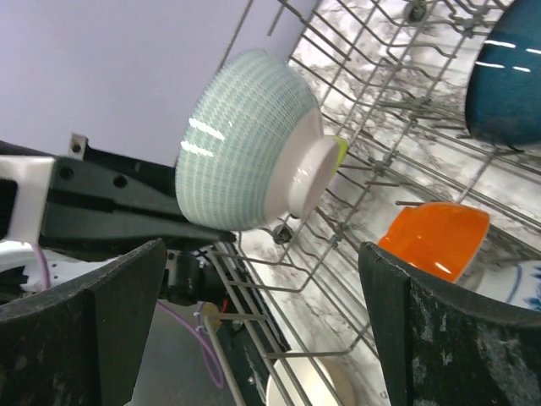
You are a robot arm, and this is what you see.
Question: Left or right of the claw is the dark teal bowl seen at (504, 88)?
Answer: Right, judging by the image.

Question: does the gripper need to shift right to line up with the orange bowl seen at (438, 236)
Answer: Yes

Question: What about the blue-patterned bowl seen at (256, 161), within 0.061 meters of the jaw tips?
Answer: Yes

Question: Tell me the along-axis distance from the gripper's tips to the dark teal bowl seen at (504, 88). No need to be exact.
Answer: Looks like 5 inches.

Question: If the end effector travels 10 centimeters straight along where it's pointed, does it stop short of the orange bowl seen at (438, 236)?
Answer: No

